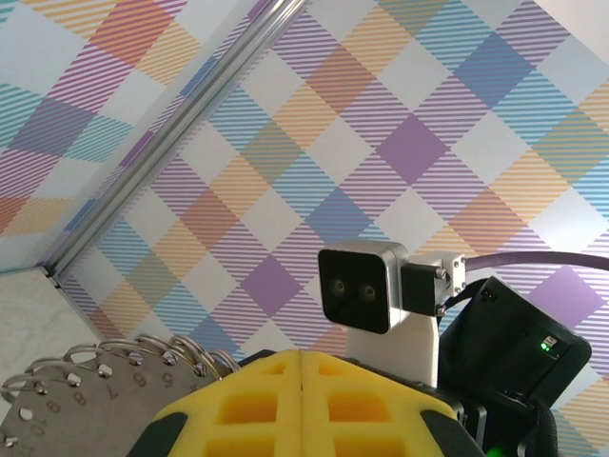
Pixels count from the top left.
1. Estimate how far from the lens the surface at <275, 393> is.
7.1 cm
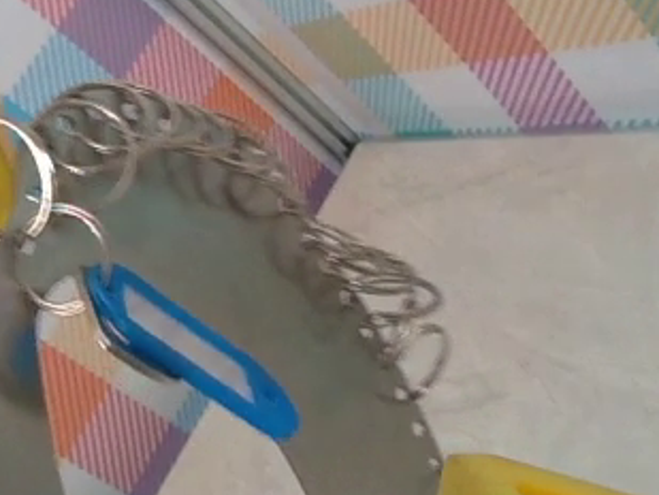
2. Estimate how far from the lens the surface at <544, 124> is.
79.0 cm
